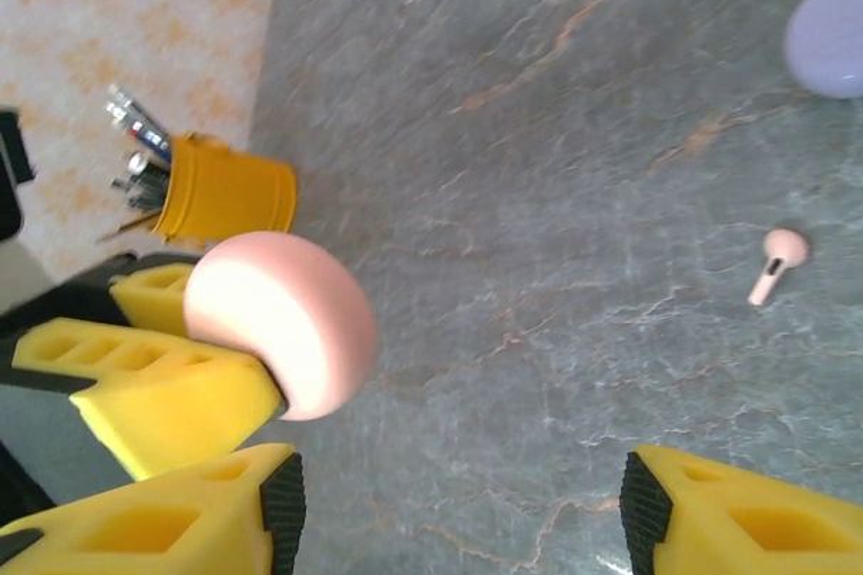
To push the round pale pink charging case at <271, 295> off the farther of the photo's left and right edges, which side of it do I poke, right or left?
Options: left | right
left
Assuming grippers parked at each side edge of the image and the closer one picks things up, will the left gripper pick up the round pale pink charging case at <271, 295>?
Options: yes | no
yes
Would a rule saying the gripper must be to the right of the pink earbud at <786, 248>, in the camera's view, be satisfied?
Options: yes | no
no
